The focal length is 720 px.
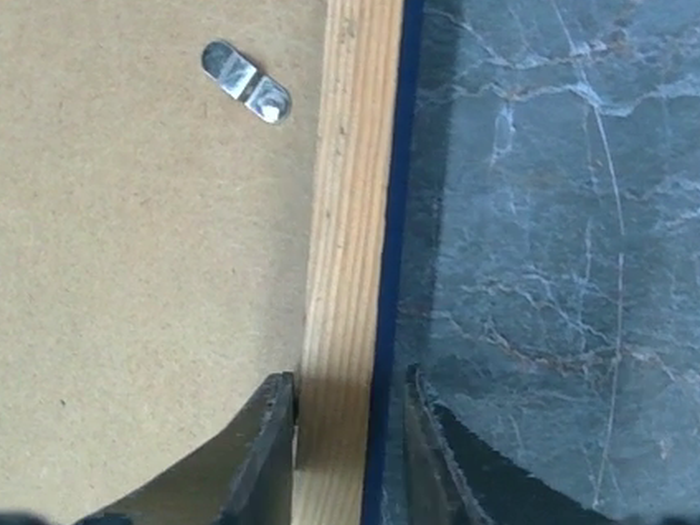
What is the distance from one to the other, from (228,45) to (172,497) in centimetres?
10.6

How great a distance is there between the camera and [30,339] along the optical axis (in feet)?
0.571

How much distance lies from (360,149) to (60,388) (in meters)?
0.095

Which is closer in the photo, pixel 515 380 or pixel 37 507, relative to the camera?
pixel 515 380

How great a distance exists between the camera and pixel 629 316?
144 mm

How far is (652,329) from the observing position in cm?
14.3

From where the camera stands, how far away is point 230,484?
8.6 centimetres

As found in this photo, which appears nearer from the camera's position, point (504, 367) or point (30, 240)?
point (504, 367)

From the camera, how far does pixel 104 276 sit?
168mm

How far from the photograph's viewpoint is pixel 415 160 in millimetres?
155

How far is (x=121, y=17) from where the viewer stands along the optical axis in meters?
0.166

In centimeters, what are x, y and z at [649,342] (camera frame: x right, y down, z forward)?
(6.1, 1.6, 14.3)

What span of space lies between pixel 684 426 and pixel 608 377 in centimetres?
1.8

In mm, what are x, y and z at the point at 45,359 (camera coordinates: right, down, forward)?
(-74, 24, 173)

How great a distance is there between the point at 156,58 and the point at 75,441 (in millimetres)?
93

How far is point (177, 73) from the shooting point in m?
0.162

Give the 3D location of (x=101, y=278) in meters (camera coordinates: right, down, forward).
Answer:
(-0.058, 0.004, 0.168)

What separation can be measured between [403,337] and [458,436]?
53 millimetres

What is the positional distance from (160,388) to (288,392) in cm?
4.9

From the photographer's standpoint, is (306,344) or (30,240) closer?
(306,344)

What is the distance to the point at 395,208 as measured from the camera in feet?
0.478
